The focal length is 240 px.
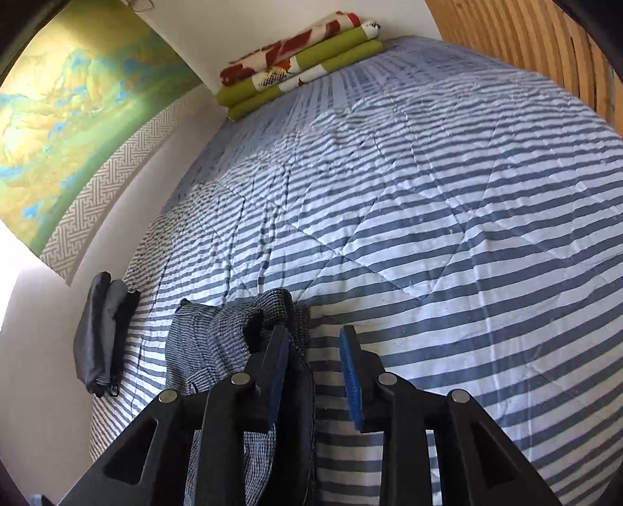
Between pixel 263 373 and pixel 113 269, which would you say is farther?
pixel 113 269

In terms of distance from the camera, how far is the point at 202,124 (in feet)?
3.720

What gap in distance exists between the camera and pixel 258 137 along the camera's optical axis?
0.671 m

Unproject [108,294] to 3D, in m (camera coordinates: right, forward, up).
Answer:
(-0.489, 0.426, -0.089)

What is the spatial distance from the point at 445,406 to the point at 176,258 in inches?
21.18

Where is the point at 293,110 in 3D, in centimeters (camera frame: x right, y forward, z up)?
(-5.8, 68.1, 45.8)

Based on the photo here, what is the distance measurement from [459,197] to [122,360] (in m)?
0.694

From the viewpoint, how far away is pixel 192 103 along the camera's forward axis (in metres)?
1.055

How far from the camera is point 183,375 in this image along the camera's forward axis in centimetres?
21.1

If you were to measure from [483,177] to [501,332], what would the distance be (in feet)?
0.516

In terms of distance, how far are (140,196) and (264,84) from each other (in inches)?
27.96

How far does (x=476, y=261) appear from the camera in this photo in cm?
16.0

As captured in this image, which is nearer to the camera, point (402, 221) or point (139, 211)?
point (402, 221)

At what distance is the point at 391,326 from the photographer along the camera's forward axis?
0.571 feet

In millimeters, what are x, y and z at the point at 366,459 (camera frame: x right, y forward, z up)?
(39, 122, -145)

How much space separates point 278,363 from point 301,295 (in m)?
0.148

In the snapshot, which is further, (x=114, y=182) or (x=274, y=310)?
(x=114, y=182)

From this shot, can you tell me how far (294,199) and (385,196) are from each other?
13.9cm

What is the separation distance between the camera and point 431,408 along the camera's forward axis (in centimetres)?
6.1

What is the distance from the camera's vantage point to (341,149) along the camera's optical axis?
35.5cm

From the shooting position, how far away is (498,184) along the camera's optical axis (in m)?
0.180

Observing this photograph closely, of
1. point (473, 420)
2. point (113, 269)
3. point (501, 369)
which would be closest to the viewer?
point (473, 420)

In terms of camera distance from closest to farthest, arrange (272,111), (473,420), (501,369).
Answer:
(473,420), (501,369), (272,111)
